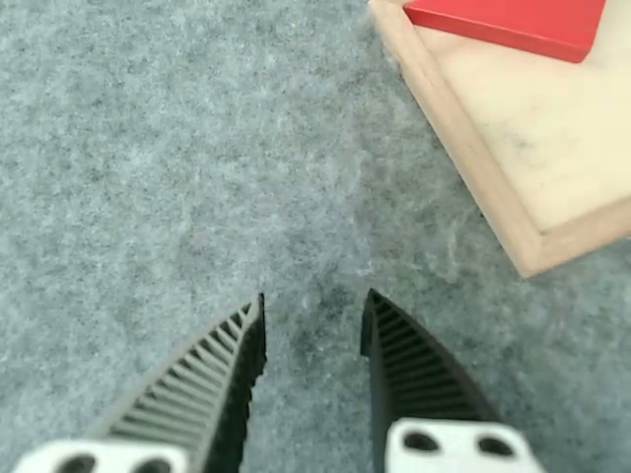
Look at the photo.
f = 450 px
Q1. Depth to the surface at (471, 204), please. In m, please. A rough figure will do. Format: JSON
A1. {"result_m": 0.18}

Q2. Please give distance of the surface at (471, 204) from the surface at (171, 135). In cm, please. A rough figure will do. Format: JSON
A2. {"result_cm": 13}

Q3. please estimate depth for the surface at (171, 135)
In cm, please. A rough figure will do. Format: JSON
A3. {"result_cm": 20}

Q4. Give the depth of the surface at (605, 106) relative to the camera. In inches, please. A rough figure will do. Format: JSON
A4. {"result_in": 7}

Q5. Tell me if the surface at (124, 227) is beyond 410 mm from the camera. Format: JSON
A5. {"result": false}

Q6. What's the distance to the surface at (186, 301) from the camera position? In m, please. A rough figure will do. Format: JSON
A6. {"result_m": 0.18}

